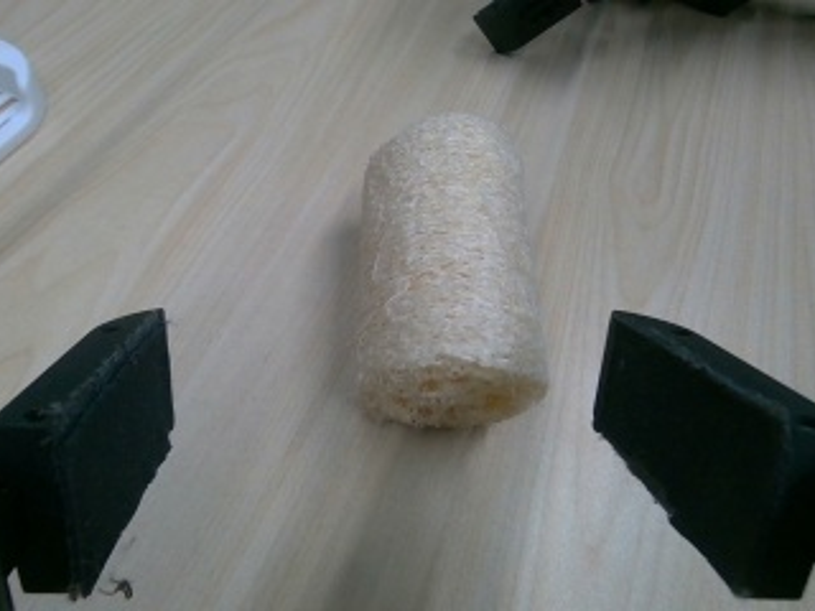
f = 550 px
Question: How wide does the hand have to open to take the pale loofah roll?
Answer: 4.2 centimeters.

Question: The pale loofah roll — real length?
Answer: 8.5 centimeters.

